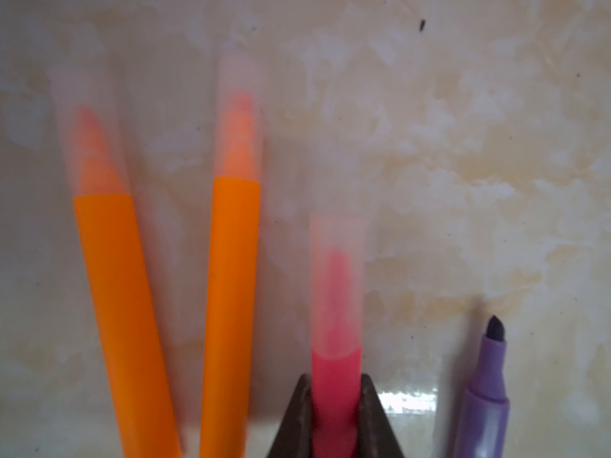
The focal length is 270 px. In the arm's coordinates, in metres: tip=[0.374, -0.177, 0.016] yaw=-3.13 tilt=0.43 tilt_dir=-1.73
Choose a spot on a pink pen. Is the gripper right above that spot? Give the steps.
Pink pen: pixel (333, 414)
Where the gripper would land: (330, 392)
Offset right in the picture ~ -0.001 m
Offset up in the picture ~ 0.004 m
Picture right, in the arm's axes = (cos(yaw), sin(yaw)) = (cos(-3.13), sin(-3.13)) = (-1.000, -0.012)
Picture up, in the arm's axes = (-sin(yaw), cos(yaw)) = (0.012, -1.000)
Move = offset right * picture right + offset up * picture up = -0.001 * (-1.000, -0.012) + 0.004 * (0.012, -1.000) = (0.001, -0.004) m
Goal = tip + move = (0.374, -0.177) + (0.001, -0.004) = (0.375, -0.181) m
Length of the move = sqrt(0.001**2 + (-0.004)**2) = 0.004 m
Lined up (within 0.02 m)? 0.004 < 0.02, so yes
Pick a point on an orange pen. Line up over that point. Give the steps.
Orange pen: pixel (82, 96)
Where the gripper would land: (330, 392)
Offset right in the picture ~ -0.083 m
Offset up in the picture ~ 0.096 m
Picture right, in the arm's axes = (cos(yaw), sin(yaw)) = (cos(-3.13), sin(-3.13)) = (-1.000, -0.012)
Picture up, in the arm's axes = (-sin(yaw), cos(yaw)) = (0.012, -1.000)
Move = offset right * picture right + offset up * picture up = -0.083 * (-1.000, -0.012) + 0.096 * (0.012, -1.000) = (0.084, -0.095) m
Goal = tip + move = (0.374, -0.177) + (0.084, -0.095) = (0.458, -0.272) m
Length of the move = sqrt(0.084**2 + (-0.095)**2) = 0.127 m
Lined up before moving (within 0.02 m)? 0.127 >= 0.02, so no
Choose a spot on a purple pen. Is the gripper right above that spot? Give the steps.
Purple pen: pixel (479, 443)
Where the gripper would land: (330, 392)
Offset right in the picture ~ 0.055 m
Offset up in the picture ~ -0.020 m
Picture right, in the arm's axes = (cos(yaw), sin(yaw)) = (cos(-3.13), sin(-3.13)) = (-1.000, -0.012)
Picture up, in the arm's axes = (-sin(yaw), cos(yaw)) = (0.012, -1.000)
Move = offset right * picture right + offset up * picture up = 0.055 * (-1.000, -0.012) + (-0.020) * (0.012, -1.000) = (-0.055, 0.019) m
Goal = tip + move = (0.374, -0.177) + (-0.055, 0.019) = (0.319, -0.158) m
Length of the move = sqrt((-0.055)**2 + 0.019**2) = 0.058 m
Lined up (within 0.02 m)? 0.058 >= 0.02, so no
